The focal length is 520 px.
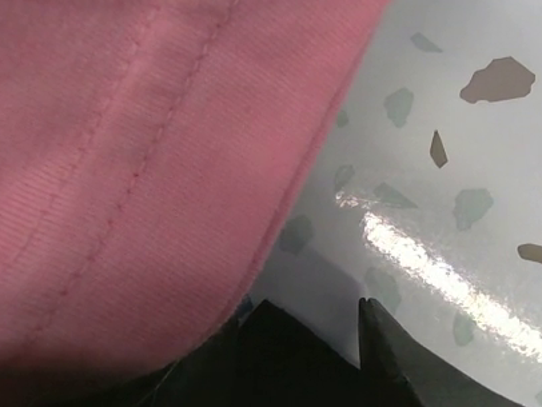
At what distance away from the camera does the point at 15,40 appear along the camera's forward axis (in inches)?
2.16

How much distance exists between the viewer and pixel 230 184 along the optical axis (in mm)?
65

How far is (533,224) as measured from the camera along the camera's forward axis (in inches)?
5.91

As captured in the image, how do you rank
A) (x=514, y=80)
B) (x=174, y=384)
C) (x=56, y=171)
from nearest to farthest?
(x=56, y=171) < (x=174, y=384) < (x=514, y=80)

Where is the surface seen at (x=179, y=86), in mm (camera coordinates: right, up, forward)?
(-10, 13, 61)

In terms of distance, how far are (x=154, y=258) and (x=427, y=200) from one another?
10.7 centimetres

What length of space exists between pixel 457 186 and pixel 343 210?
0.04 m

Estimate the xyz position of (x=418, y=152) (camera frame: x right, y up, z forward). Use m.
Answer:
(0.044, 0.015, 0.151)

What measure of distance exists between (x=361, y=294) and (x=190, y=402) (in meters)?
0.08

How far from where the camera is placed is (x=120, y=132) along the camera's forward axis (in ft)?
0.20

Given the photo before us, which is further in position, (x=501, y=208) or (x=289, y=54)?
(x=501, y=208)

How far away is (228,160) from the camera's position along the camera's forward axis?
0.07 m

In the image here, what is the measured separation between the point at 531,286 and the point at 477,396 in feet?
0.29

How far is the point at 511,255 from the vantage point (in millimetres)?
151

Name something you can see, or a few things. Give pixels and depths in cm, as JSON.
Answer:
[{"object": "coral pink shirt", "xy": [90, 99], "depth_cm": 5.9}]

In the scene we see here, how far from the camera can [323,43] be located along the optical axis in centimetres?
6.5

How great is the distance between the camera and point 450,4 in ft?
0.49

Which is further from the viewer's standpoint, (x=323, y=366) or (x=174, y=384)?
(x=323, y=366)
